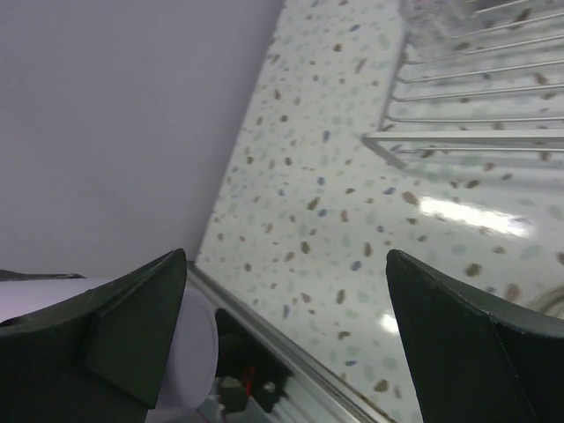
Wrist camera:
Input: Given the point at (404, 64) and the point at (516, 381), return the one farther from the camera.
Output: the point at (404, 64)
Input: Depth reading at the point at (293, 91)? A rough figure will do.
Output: 0.63 m
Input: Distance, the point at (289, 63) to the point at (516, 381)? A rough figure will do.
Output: 0.68 m
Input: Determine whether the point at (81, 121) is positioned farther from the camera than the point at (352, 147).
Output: yes
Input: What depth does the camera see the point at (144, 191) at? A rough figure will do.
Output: 0.67 m
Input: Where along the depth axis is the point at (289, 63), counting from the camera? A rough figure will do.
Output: 0.66 m
